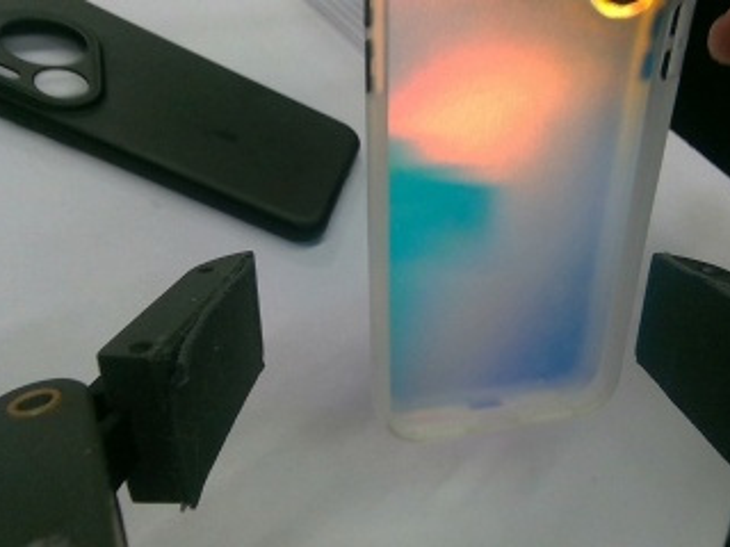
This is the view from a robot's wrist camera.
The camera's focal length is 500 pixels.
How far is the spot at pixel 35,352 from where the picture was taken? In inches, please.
6.0
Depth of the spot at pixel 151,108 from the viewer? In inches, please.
8.2
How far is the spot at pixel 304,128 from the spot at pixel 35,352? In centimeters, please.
14.1
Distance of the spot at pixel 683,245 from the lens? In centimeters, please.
30.7
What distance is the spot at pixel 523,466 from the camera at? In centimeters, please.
18.3
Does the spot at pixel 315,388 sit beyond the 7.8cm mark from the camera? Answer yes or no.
Yes
